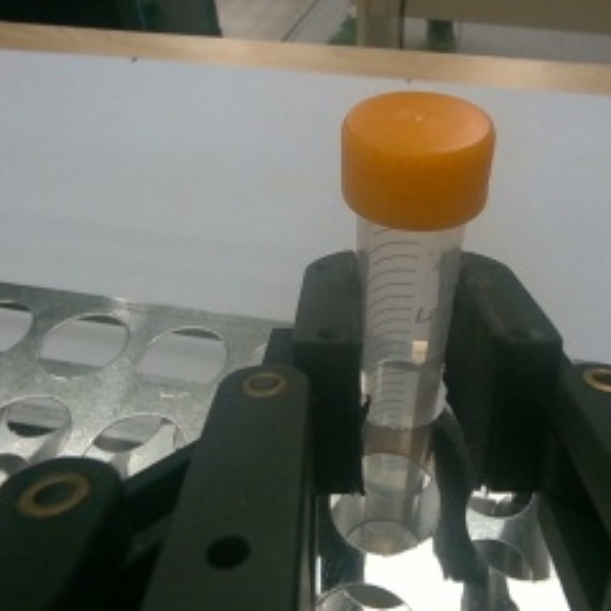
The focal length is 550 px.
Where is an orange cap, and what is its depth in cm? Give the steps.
Pixel: (418, 136)
Edges: (342, 161), (490, 161)
Size in the image = 490 - 342 = 148 px
Physical size: about 1.9 cm
Distance from the camera = focal length * physical size / size in the image = 550 * 1.9 / 148 = 7.1 cm
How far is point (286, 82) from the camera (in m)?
0.375
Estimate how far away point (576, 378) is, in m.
0.074
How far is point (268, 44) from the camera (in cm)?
46.9
